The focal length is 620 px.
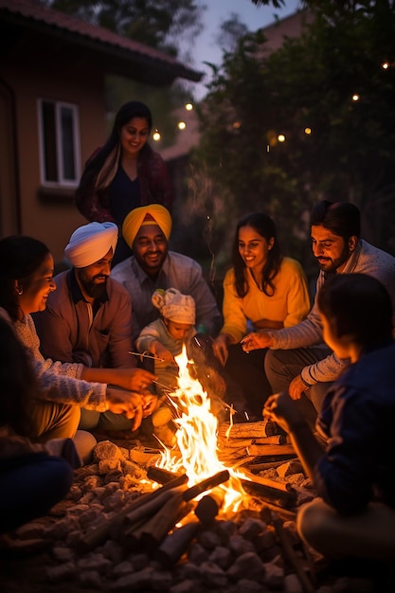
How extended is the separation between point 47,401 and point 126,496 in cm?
78

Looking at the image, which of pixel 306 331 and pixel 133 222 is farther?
pixel 133 222

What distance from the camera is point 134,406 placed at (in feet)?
13.6

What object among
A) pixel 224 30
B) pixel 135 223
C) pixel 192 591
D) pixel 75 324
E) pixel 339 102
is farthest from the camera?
pixel 224 30

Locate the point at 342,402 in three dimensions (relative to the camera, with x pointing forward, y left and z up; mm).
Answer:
(2668, -621, -453)

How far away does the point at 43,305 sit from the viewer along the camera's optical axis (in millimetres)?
4117

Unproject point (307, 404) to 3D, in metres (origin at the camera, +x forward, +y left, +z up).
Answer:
(5.05, -0.89, -0.88)

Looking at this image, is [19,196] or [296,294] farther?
[19,196]

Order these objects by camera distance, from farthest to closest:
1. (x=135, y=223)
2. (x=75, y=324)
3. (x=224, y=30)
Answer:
1. (x=224, y=30)
2. (x=135, y=223)
3. (x=75, y=324)

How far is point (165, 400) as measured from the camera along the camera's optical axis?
17.2ft

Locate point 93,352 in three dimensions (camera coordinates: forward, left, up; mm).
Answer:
(5176, 866, -468)

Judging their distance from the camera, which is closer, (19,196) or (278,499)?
(278,499)

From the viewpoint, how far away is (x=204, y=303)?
20.9 feet

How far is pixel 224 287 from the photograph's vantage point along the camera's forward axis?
19.6ft

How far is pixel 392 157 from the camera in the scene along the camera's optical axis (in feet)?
33.8

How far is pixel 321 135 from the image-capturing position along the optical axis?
10.5 m

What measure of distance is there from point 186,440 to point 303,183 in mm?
7942

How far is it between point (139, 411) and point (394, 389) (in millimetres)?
2042

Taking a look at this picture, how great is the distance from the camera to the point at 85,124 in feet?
41.6

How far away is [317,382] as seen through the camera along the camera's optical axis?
14.9 feet

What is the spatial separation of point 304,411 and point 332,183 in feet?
22.0

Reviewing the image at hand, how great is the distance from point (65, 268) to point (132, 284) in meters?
4.68

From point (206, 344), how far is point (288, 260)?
111cm
